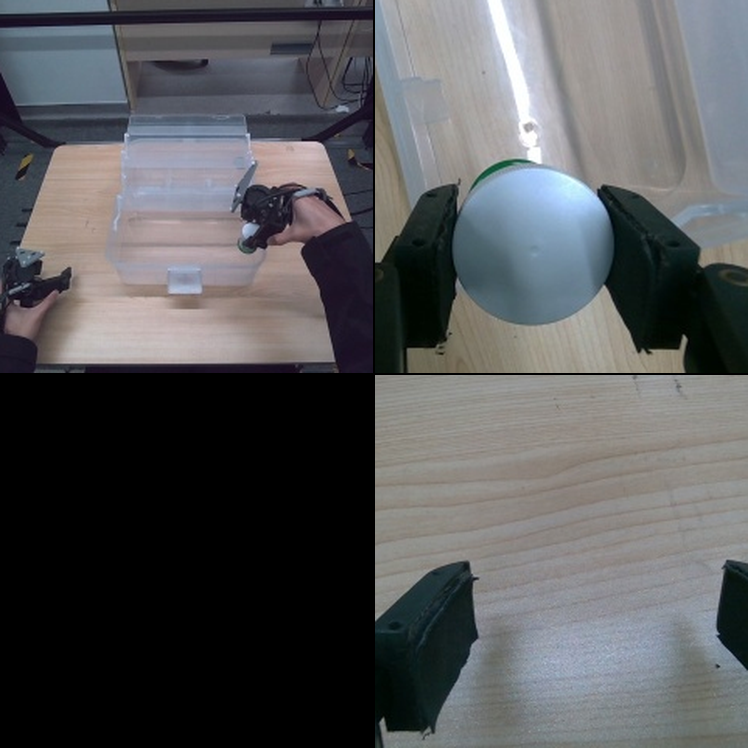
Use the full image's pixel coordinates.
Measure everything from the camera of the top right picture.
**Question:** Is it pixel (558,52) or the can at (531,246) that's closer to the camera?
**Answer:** The nearer one is the can at (531,246).

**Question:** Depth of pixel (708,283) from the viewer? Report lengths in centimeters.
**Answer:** The depth is 7.3 cm.

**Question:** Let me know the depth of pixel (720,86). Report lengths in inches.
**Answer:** About 11.4 in.

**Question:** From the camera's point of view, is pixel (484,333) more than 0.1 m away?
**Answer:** Yes.

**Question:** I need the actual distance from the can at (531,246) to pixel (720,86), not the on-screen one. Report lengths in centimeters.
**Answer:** That's roughly 25.0 cm.

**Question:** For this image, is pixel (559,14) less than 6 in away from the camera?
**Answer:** No.

